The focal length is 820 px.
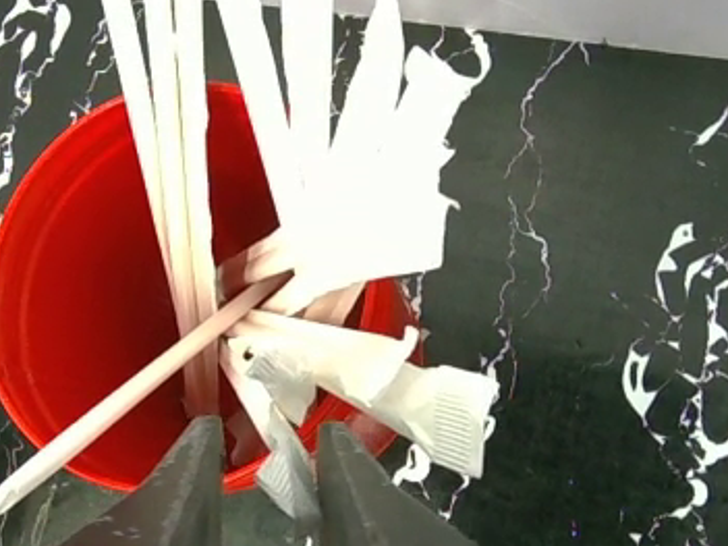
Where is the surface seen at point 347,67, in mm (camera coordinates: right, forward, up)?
(-8, 372, 91)

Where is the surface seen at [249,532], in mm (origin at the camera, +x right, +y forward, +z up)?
(-48, 332, -109)

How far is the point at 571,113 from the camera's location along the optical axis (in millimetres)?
354

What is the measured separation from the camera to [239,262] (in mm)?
254

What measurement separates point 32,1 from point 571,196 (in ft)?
0.923

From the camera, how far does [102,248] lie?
0.245 meters

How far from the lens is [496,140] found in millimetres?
356

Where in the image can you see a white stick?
(281, 449)

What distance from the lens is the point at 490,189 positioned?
1.152 ft

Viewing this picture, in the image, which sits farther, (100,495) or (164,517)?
(100,495)

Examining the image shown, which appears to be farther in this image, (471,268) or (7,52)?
(7,52)

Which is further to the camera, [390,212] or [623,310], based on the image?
[623,310]

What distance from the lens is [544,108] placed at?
1.168 feet

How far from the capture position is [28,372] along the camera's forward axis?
0.210 m

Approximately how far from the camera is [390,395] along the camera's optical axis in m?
0.144

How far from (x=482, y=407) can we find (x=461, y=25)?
279 millimetres

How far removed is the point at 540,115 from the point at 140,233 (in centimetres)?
18.3
